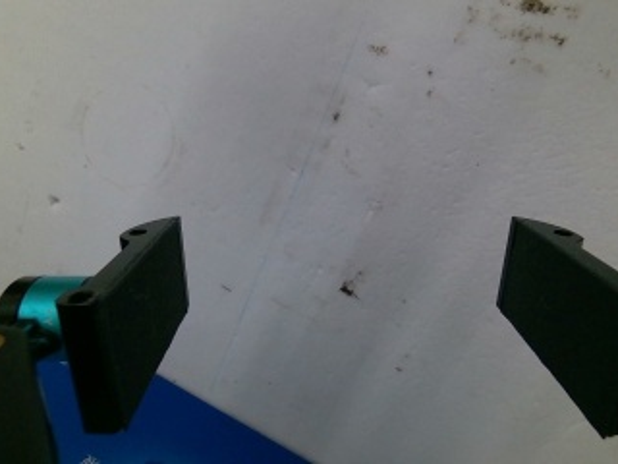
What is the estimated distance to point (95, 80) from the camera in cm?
19.5

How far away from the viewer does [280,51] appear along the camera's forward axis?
0.178 meters

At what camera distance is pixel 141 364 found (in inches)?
3.17

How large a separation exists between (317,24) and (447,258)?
0.112 metres

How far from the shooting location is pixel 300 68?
178 millimetres

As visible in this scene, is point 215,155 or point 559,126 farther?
point 215,155

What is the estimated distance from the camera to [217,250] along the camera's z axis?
19.6 cm

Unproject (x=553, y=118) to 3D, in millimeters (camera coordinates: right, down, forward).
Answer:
(96, -44, 164)

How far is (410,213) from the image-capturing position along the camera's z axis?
0.178 metres

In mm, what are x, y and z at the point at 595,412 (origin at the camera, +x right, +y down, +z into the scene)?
(51, 32, 74)

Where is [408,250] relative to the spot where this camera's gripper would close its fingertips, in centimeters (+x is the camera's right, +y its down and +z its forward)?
(3.4, 0.0, 6.7)

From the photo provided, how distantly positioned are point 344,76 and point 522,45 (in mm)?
70

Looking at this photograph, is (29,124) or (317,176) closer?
(317,176)

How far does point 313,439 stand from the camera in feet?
0.657

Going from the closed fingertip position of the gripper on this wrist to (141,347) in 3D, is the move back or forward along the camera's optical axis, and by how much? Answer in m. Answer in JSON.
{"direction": "back", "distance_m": 0.032}

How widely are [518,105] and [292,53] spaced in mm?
94

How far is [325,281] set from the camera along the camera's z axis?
0.189 metres

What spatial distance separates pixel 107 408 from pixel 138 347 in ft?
0.039

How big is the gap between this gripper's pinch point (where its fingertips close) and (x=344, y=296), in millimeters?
78

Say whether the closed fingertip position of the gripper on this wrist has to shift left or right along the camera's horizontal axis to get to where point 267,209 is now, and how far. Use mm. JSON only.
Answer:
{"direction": "left", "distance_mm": 28}

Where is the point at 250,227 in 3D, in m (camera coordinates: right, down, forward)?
(-0.027, -0.002, 0.191)

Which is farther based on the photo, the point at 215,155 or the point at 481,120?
the point at 215,155

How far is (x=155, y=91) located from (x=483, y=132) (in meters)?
0.144

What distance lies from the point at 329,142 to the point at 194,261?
84 millimetres

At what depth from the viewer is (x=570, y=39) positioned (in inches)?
6.25
